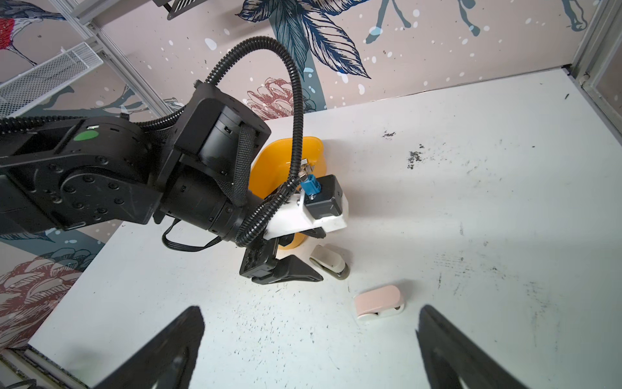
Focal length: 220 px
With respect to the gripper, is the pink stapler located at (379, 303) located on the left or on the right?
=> right
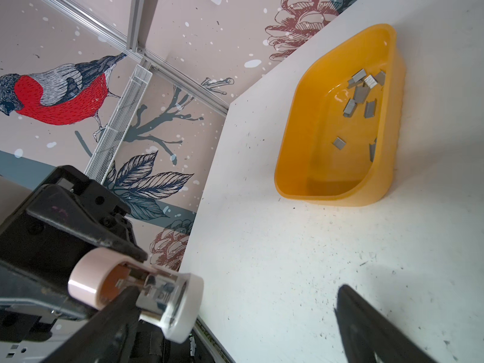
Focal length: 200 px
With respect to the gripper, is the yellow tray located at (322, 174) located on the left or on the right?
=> right
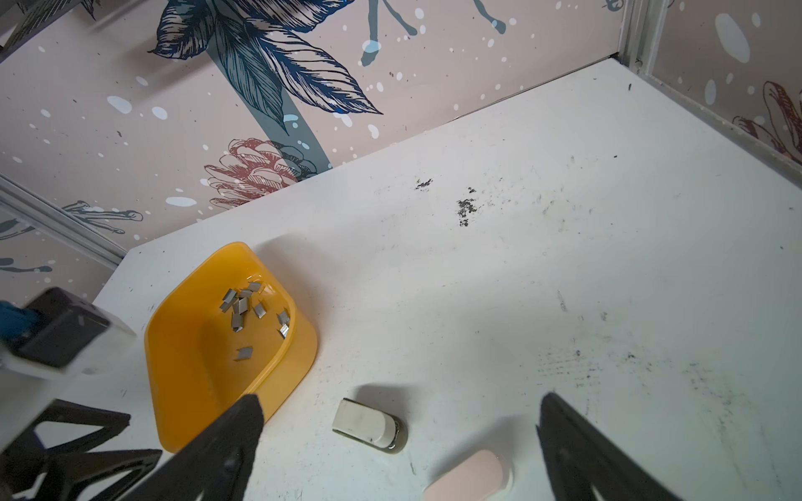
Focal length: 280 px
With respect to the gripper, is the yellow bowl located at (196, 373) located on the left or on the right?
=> left
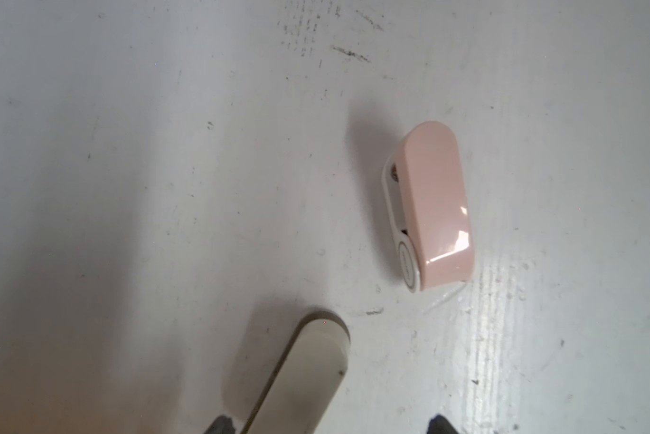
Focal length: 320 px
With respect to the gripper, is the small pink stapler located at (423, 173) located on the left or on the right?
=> right
